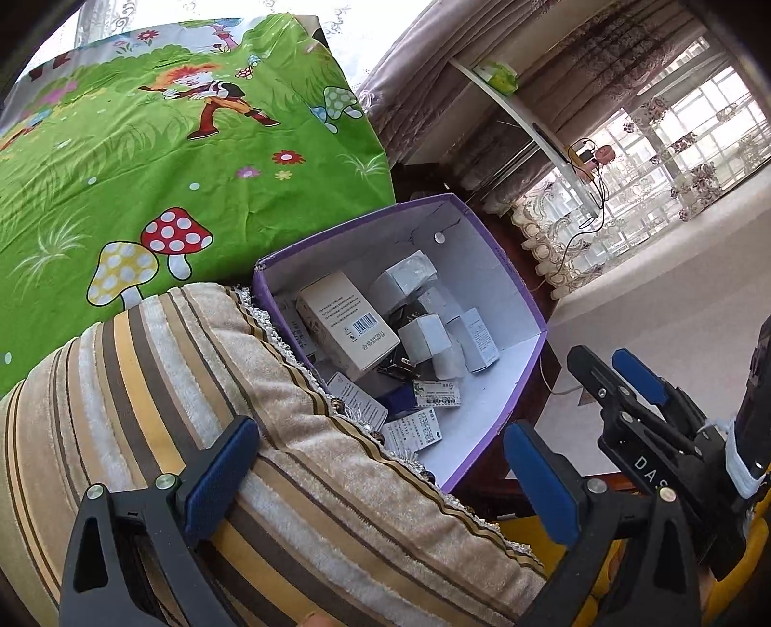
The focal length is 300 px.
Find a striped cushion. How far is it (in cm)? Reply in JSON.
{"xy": [193, 434], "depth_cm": 9.0}
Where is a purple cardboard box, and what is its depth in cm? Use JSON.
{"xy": [518, 299], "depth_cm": 39.1}
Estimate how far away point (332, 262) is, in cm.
33.0
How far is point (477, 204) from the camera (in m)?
1.57
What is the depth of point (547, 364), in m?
1.34
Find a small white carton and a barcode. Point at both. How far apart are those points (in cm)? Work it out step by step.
Small white carton: at (424, 338), depth: about 30.4 cm
Barcode: at (366, 323), depth: about 27.6 cm
Gap across the image: about 6.0 cm
Depth gap = 30.4 - 27.6 = 2.8 cm
Distance = sqrt(gap across the image^2 + depth gap^2) = sqrt(6.0^2 + 2.8^2) = 6.6 cm
